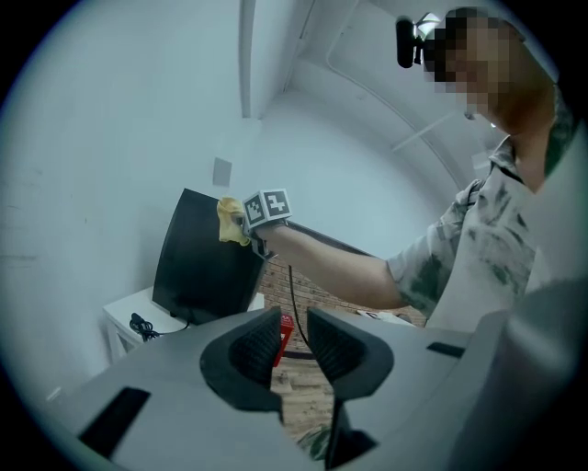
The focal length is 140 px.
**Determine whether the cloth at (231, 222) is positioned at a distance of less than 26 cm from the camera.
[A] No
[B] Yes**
[A] No

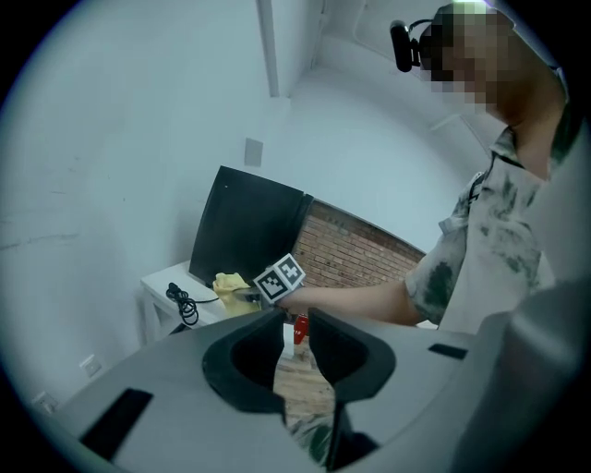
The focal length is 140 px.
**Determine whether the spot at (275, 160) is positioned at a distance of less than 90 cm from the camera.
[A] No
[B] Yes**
[A] No

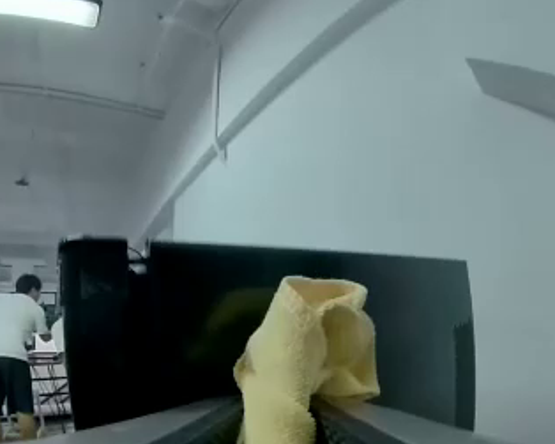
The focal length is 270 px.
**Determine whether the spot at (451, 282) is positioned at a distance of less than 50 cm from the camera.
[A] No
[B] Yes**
[B] Yes

